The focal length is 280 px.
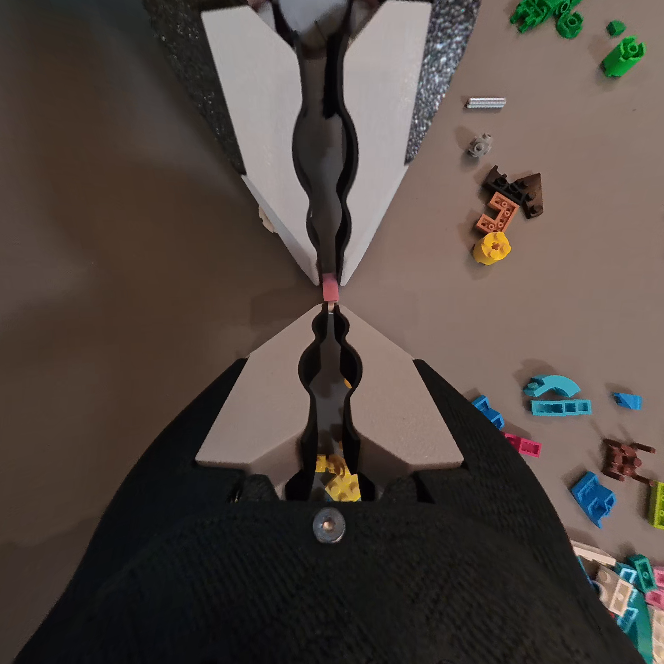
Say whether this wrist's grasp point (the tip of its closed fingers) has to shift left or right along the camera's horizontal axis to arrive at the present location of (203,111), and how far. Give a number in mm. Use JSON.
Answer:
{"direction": "left", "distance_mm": 41}

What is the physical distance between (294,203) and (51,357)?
14.9 cm

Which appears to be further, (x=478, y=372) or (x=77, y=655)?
(x=478, y=372)

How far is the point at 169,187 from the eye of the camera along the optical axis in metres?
0.155

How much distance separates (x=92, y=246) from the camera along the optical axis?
0.150 meters

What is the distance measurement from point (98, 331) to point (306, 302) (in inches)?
4.36

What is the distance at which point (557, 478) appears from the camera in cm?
15.6

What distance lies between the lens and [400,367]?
0.304 ft

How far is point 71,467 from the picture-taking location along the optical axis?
14.1 cm

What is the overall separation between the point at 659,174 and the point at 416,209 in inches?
6.19

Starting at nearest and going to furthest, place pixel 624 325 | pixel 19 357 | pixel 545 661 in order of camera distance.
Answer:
pixel 545 661, pixel 19 357, pixel 624 325

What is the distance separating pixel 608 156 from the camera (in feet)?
0.567

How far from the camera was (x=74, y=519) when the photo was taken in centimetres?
13.9

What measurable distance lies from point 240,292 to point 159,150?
92 mm

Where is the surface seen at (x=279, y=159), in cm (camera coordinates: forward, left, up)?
(10.1, 1.9, 6.2)

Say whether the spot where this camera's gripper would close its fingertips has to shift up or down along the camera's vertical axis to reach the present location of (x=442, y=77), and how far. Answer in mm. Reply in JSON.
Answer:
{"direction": "up", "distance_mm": 67}

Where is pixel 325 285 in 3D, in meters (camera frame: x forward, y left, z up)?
(0.151, 0.004, 0.025)

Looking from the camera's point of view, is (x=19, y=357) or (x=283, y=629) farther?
(x=19, y=357)

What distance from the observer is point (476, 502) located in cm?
5.7

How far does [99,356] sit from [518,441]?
0.226 metres

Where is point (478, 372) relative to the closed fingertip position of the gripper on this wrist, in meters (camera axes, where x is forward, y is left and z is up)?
(0.005, -0.083, -0.037)

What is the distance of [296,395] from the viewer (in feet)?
0.269

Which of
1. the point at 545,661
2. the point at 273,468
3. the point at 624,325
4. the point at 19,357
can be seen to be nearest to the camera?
the point at 545,661

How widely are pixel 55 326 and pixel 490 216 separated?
9.78 inches

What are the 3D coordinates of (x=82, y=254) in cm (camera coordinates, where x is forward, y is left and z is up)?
(15.0, 13.4, 4.2)

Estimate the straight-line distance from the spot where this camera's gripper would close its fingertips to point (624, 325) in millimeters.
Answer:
174

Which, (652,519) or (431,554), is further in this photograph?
(652,519)
